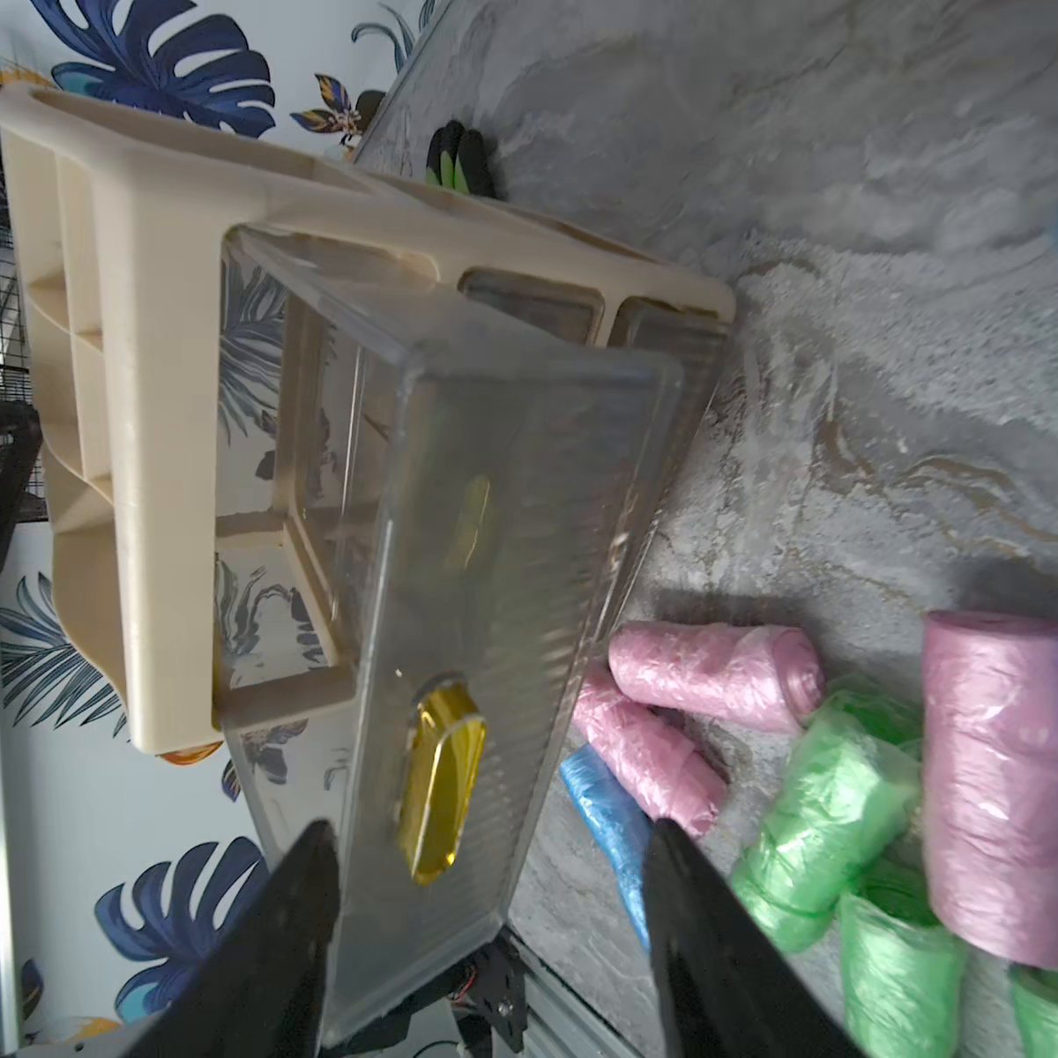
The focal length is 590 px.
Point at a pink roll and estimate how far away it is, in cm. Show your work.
Pixel: (729, 674)
Edge pixels: (609, 656), (822, 685)
Size in the image = √((822 − 609)² + (685 − 656)²) = 215 px
Physical size ≈ 10.2 cm
Distance from the camera = focal length × physical size / size in the image = 590 × 10.2 / 215 = 28.0 cm
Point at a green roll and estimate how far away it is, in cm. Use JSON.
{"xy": [900, 953], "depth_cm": 20.9}
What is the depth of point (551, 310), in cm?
21.9
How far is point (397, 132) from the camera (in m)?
0.578
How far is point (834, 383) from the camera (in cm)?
24.6
